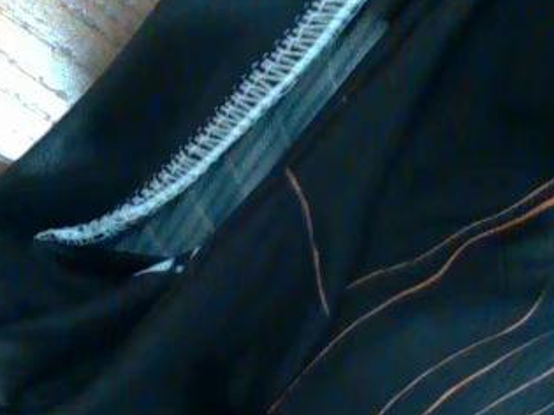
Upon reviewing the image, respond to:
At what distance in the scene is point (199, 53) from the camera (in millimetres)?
82

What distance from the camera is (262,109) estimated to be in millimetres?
84

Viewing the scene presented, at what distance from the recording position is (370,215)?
8.8 centimetres

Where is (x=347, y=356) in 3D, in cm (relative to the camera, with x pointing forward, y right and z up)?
(10.0, 1.2, -2.6)

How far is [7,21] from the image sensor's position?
3.13 inches

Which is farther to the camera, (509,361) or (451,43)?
(509,361)

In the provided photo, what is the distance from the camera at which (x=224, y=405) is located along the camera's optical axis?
97 millimetres

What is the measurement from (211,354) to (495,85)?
0.06 metres

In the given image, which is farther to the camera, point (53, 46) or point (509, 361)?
point (509, 361)

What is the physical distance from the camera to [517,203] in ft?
0.29

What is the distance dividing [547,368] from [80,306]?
0.08m

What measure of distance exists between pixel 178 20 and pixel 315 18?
0.062 feet

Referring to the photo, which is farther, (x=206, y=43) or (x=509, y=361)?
(x=509, y=361)

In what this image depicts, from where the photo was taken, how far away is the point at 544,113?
8.2cm

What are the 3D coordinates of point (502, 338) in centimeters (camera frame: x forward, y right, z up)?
(10.0, 3.9, -2.3)

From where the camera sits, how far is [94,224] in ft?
0.29

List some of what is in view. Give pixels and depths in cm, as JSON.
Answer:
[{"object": "white-stitched hem", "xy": [262, 72], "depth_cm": 8.3}, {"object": "black fabric", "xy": [87, 345], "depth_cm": 8.5}]
